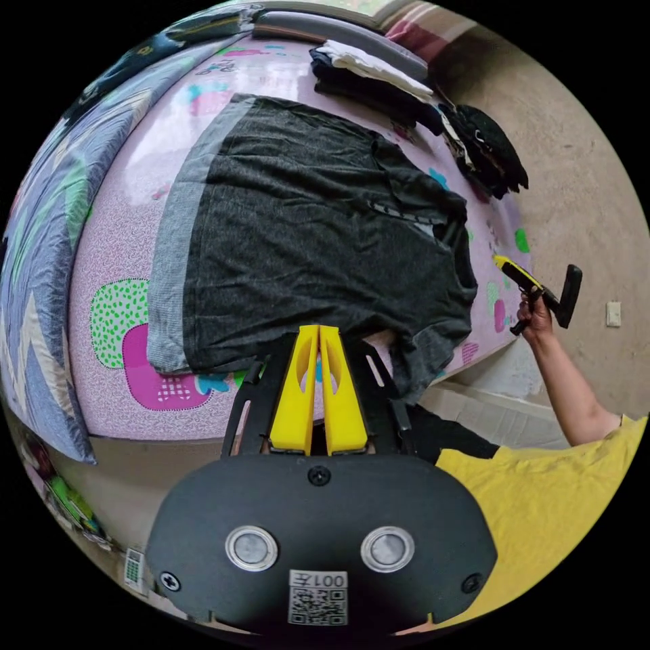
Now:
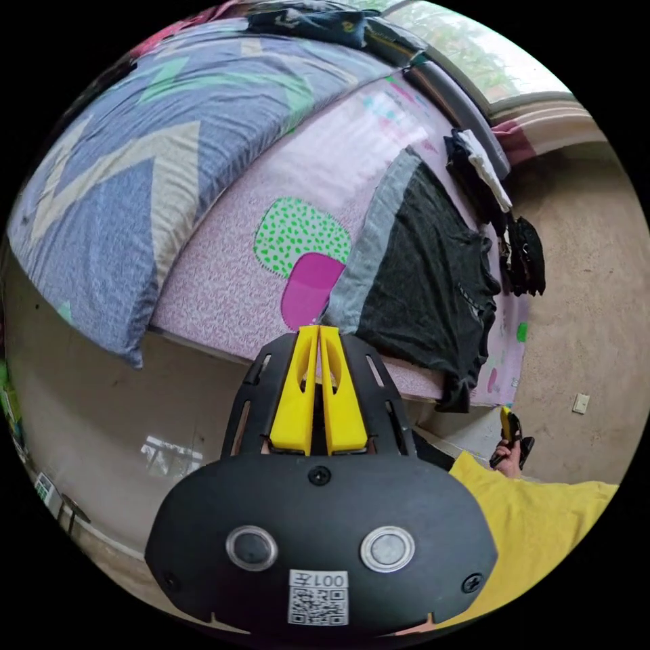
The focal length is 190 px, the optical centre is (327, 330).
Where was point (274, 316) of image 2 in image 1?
[132, 403]
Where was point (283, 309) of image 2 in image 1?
[134, 395]
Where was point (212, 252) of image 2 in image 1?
[84, 374]
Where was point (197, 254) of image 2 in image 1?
[80, 379]
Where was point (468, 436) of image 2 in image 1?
[496, 376]
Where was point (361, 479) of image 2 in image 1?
on the gripper
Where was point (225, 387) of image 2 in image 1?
hidden
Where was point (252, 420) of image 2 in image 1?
on the gripper
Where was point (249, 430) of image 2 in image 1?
on the gripper
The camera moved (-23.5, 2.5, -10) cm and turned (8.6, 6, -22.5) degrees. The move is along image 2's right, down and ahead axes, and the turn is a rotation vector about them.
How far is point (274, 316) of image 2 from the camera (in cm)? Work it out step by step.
In image 1: (132, 403)
Lens distortion: too large to triangulate
Depth ≈ 22.1 cm
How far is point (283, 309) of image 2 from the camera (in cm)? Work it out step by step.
In image 1: (134, 395)
Lens distortion: too large to triangulate
Depth ≈ 22.6 cm
